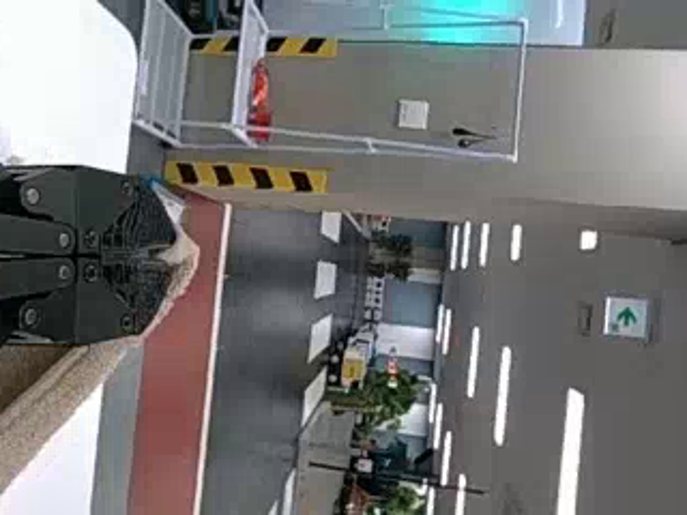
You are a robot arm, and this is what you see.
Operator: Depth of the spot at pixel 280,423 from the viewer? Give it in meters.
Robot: Looks like 5.242 m.
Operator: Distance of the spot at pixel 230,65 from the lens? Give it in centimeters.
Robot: It's 217.4 cm away.
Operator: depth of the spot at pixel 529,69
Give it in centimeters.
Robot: The spot at pixel 529,69 sits about 201.4 cm away.
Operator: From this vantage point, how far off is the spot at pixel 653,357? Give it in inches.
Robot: 109.0 in from the camera.
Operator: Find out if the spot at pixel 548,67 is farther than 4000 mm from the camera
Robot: Nope.
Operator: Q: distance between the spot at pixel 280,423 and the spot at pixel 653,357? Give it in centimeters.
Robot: Roughly 377.5 cm in a straight line.
